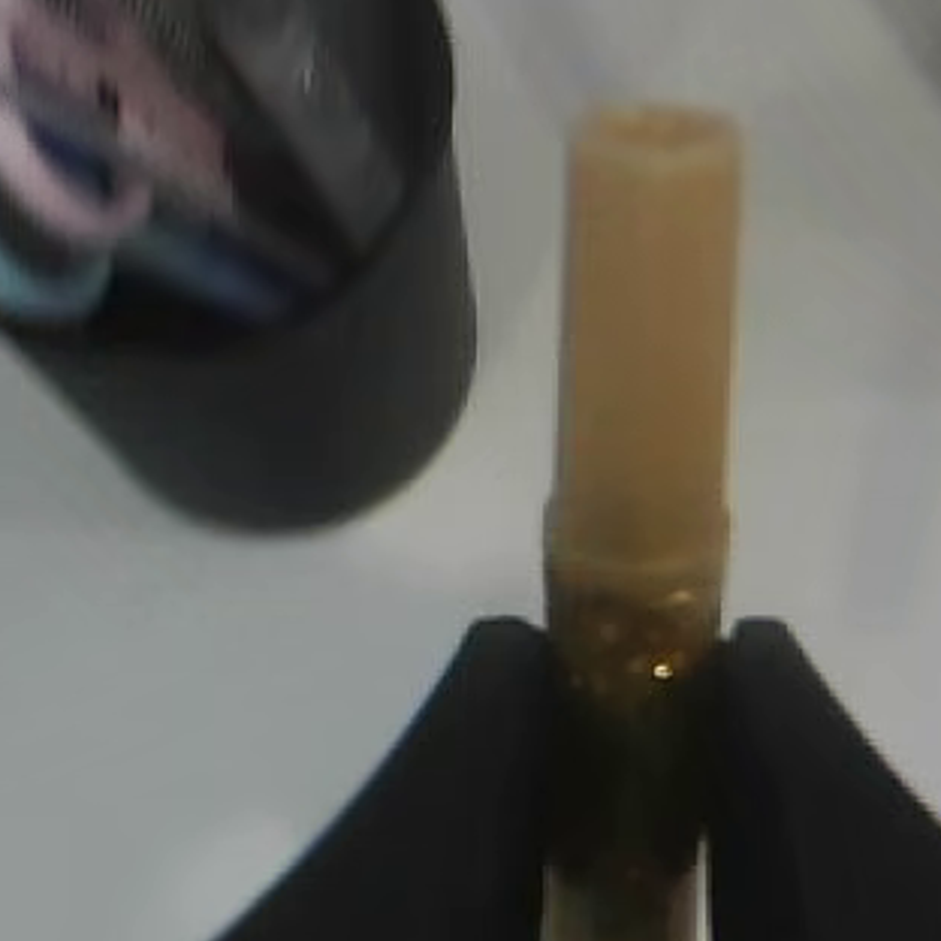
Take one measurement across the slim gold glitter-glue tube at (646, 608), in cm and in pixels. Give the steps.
Real span ≈ 1.2 cm
Edge pixels: (550, 605), (719, 611)
Span in pixels = √((719 - 550)² + (611 - 605)²) = 169 px
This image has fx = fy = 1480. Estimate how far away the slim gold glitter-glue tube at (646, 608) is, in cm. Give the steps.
Distance = focal length · real span / span in pixels = 1480 · 1.2 / 169 = 10.5 cm
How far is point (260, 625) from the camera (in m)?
0.289
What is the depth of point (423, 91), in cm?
22.0
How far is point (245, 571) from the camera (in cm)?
29.2
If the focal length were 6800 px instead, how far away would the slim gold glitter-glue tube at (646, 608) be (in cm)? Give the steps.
Distance = focal length · real span / span in pixels = 6800 · 1.2 / 169 = 48.3 cm
